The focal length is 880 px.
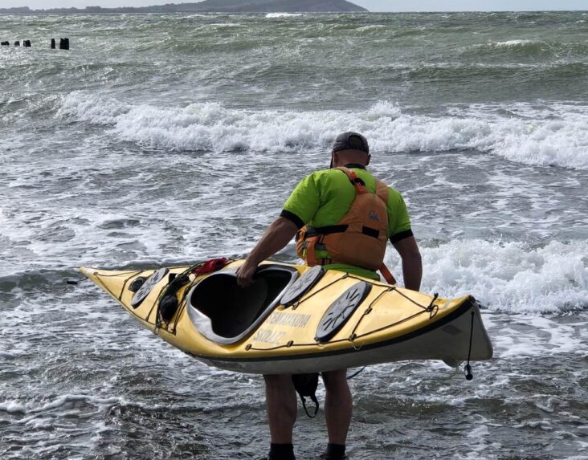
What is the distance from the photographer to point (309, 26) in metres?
32.9

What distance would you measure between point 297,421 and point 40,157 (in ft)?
32.9

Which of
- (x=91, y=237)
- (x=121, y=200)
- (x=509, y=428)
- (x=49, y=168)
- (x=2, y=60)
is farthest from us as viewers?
(x=2, y=60)

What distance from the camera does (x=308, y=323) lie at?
4.16 meters

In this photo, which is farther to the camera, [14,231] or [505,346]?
[14,231]

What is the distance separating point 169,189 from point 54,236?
2.67m

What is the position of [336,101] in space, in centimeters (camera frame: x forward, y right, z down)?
(1816, 88, -263)

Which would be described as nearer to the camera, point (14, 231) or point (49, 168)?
point (14, 231)

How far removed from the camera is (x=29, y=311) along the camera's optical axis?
22.5 ft

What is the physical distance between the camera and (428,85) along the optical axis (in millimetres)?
19666

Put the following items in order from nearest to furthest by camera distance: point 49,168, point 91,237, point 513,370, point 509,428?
point 509,428
point 513,370
point 91,237
point 49,168

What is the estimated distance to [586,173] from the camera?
12.2 meters

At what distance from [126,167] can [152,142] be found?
2320 mm

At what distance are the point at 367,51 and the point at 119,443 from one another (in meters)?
22.0

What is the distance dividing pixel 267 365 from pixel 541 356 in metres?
2.48

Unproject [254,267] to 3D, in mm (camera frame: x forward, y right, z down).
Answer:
(4417, -199, 189)

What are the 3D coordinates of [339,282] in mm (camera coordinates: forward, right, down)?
(4269, 219, 256)

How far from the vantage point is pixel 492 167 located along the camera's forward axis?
12.6 metres

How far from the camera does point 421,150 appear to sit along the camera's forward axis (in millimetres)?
14102

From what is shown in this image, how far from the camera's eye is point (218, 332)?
16.2 ft

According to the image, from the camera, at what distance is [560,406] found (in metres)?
5.03

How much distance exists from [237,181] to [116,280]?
243 inches

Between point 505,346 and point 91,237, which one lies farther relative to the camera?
point 91,237
